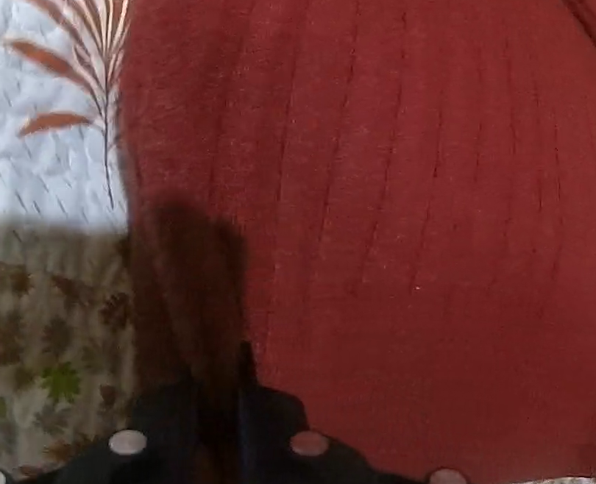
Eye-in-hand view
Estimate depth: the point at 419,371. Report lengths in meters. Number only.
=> 0.150
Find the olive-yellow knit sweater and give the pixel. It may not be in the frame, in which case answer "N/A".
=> N/A
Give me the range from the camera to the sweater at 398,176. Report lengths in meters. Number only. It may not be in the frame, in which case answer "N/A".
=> 0.146
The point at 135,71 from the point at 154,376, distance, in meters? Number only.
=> 0.081
